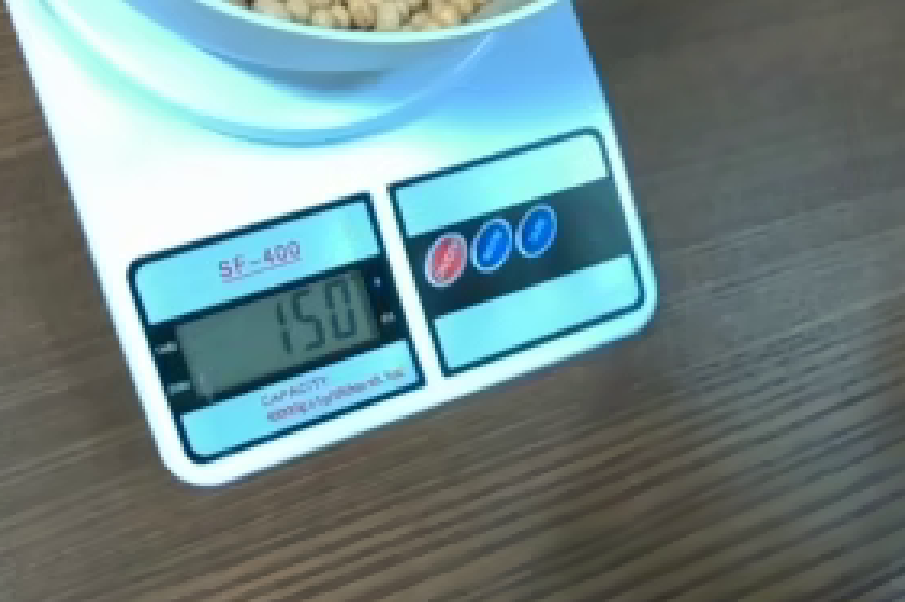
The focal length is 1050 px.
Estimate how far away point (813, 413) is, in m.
0.34
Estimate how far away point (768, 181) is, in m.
0.35
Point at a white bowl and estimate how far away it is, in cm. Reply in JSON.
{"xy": [223, 33], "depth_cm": 21.5}
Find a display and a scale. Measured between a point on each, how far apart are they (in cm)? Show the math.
Display: pixel (304, 323), depth ≈ 28.1 cm
Scale: pixel (368, 230), depth ≈ 28.6 cm
Difference in the image plane ≈ 3.1 cm
Depth difference = 28.6 − 28.1 = 0.5 cm
Distance = √(difference in the image plane² + depth difference²) = √(3.1² + 0.5²) = 3.1 cm
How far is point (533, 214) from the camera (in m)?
0.30
